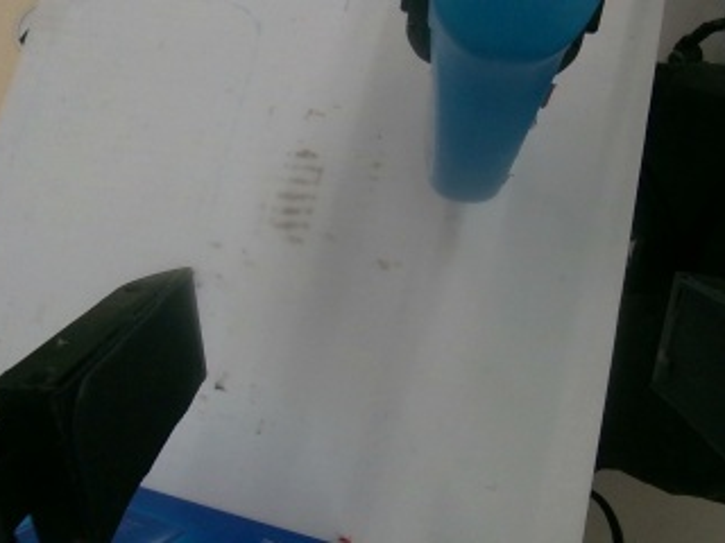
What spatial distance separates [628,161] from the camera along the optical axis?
1.113 feet

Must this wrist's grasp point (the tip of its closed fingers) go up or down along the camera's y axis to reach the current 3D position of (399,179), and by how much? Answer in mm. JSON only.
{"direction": "up", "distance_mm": 73}

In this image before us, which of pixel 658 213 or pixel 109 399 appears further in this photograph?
pixel 658 213

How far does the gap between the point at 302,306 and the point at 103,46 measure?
0.281m

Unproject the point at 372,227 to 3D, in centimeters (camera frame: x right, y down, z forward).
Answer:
(0.8, -3.2, 35.4)

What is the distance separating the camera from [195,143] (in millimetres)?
383

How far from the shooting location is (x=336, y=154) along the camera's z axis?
367 millimetres

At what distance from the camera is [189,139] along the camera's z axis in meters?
0.385

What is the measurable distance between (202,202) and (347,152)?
116 mm

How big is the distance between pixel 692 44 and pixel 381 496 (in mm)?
1044

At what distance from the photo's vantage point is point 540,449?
312 millimetres

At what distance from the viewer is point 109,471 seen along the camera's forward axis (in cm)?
6.8

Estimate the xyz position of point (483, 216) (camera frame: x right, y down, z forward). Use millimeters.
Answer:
(86, -39, 345)

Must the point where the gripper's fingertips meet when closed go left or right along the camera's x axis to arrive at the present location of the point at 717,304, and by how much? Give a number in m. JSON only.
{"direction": "right", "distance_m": 0.042}

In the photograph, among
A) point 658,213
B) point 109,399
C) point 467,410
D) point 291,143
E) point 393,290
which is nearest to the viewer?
point 109,399

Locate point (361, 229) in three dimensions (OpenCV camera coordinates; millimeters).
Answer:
(0, -30, 354)

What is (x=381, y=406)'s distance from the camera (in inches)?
12.99

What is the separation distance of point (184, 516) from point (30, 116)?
1.112 ft

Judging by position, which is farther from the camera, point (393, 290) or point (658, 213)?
point (658, 213)

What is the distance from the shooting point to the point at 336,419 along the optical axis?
332mm

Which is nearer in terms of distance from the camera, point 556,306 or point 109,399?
point 109,399

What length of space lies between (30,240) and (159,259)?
109 mm

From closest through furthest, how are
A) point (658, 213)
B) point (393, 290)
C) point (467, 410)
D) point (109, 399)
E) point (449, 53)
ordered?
point (109, 399) → point (449, 53) → point (467, 410) → point (393, 290) → point (658, 213)

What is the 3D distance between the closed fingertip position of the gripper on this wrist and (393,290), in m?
0.231

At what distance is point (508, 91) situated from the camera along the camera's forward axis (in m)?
0.159

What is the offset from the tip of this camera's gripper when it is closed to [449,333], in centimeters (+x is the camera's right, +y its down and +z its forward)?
(4.6, 3.6, 22.1)

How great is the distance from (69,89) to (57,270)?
0.499 ft
